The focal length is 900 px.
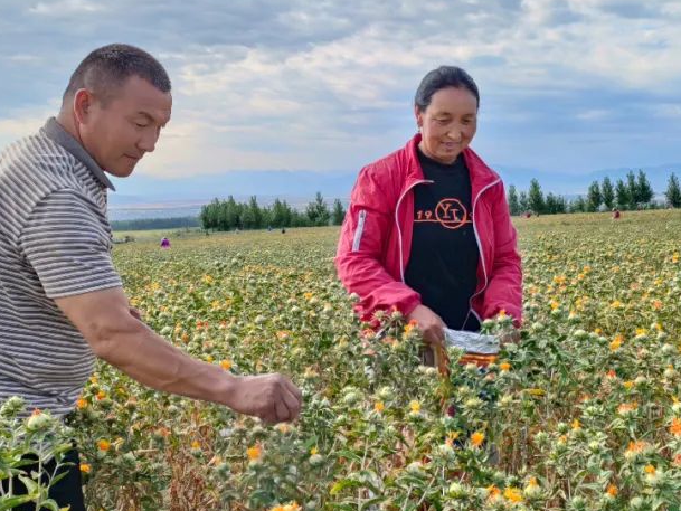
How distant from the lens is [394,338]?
12.8 feet

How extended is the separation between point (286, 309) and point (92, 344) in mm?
2710

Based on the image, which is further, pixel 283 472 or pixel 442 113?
pixel 442 113

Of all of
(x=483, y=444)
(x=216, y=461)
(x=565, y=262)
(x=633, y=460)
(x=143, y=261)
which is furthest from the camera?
(x=143, y=261)

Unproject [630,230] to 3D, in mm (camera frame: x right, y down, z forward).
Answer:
(8540, -725, 26295)

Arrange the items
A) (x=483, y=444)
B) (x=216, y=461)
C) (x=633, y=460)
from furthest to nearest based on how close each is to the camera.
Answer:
(x=483, y=444)
(x=216, y=461)
(x=633, y=460)

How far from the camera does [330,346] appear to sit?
14.6ft

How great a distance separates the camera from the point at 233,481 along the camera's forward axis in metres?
2.80

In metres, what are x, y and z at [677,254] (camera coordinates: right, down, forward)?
(3.98, -0.01, 10.51)

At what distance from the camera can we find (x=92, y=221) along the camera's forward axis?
270 centimetres

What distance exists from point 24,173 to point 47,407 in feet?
2.44

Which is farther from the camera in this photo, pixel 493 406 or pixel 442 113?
pixel 442 113

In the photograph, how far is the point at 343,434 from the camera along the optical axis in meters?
2.92

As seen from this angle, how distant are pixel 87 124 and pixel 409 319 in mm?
1691

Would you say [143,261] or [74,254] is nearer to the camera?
[74,254]

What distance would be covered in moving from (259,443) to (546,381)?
1396 mm

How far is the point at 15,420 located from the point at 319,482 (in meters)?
0.86

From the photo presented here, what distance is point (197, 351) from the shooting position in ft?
17.1

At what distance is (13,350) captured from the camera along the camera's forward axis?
2.82 meters

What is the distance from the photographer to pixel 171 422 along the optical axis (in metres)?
4.17

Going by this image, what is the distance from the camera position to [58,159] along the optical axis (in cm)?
274

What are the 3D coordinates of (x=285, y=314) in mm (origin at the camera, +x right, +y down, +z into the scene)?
(-305, 332, 5102)

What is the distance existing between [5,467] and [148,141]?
1136 millimetres
